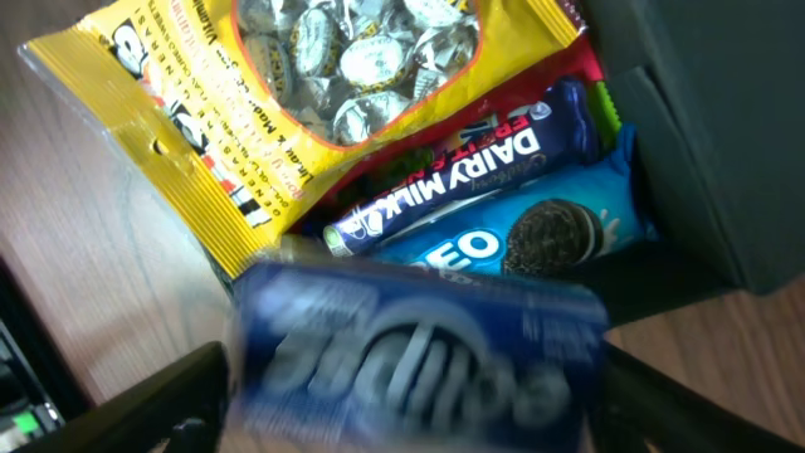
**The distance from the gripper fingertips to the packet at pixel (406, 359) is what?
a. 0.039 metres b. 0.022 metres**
b

